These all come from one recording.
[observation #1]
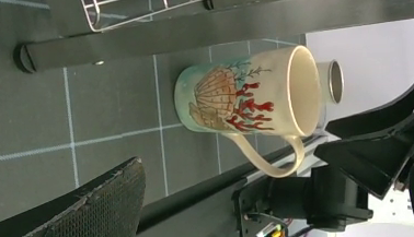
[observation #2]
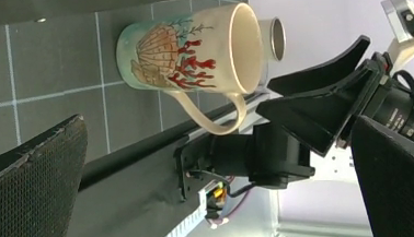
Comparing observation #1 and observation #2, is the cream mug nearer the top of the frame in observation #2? Yes
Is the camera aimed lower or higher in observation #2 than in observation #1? Lower
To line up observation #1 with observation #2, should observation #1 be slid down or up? Up
